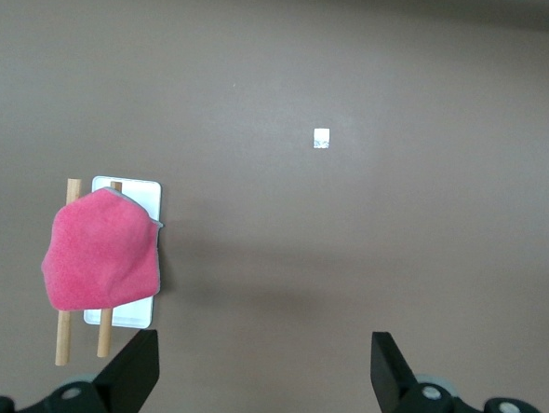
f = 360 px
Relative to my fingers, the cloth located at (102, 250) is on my left.
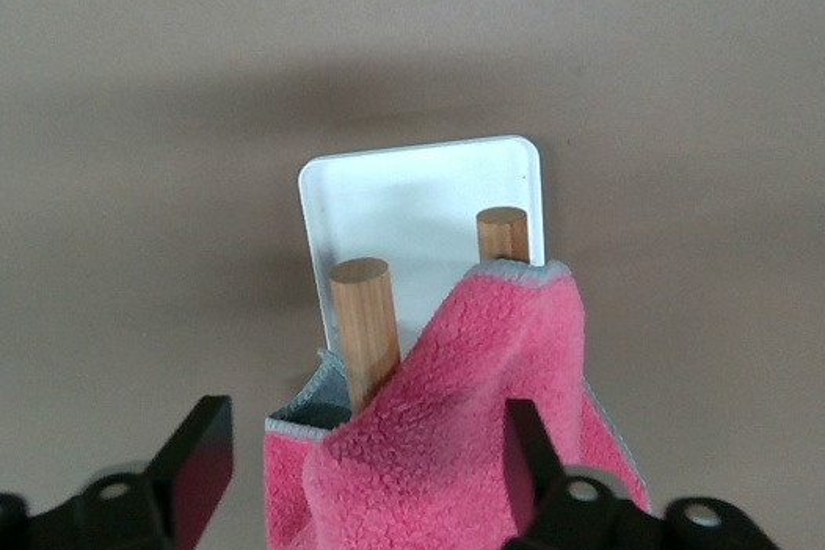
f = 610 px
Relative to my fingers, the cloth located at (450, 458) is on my right.
